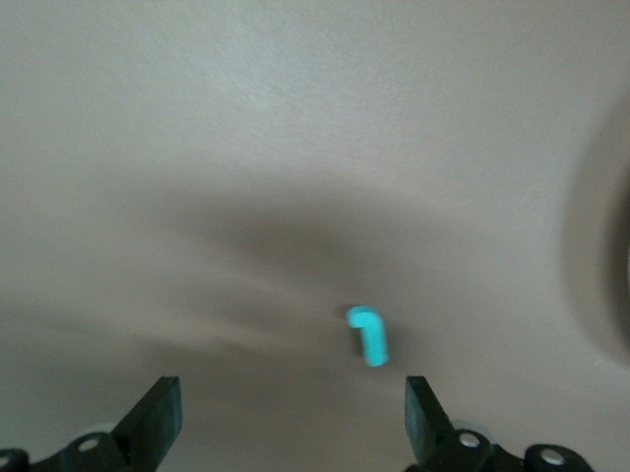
the surface at (40, 93) distance from lens = 172 millimetres
the surface at (53, 64) to the surface at (40, 93) dist = 15 millimetres
closer to camera (the surface at (93, 326) vs the surface at (53, 64)) = the surface at (53, 64)
camera range to the surface at (509, 378) = 221 millimetres
depth at the surface at (297, 192) = 189 millimetres
3D distance between the surface at (5, 192) and the surface at (544, 265) = 277 millimetres
range to the surface at (5, 192) = 181 millimetres
